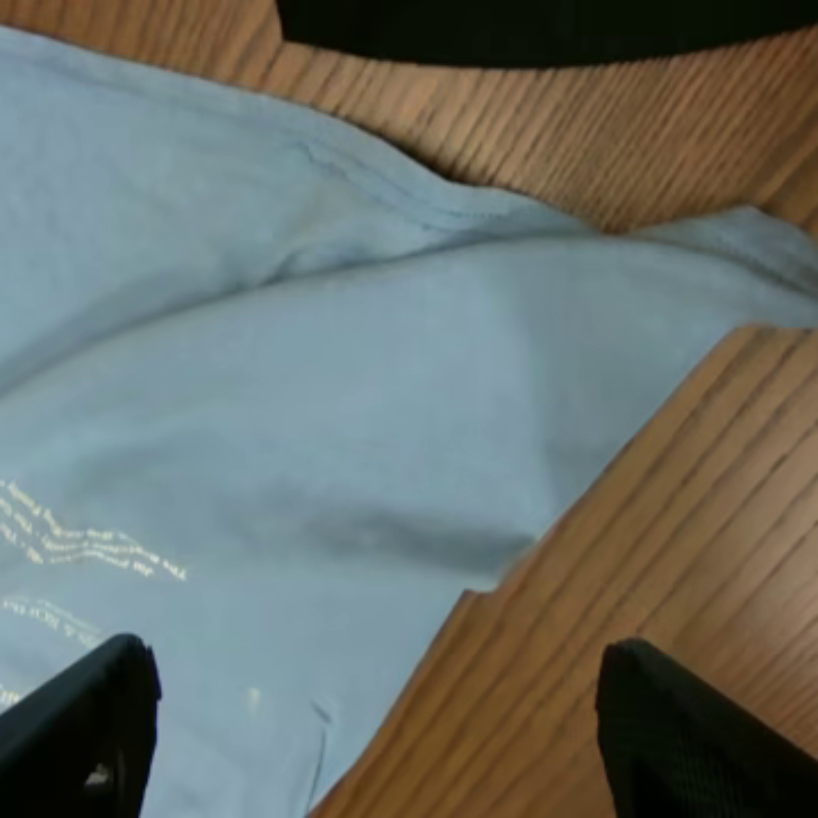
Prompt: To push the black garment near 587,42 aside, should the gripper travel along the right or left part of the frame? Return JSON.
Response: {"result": "right"}

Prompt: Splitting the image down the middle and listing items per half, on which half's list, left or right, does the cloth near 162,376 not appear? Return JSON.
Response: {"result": "right"}

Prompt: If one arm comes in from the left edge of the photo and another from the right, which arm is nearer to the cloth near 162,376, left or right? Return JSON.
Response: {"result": "left"}

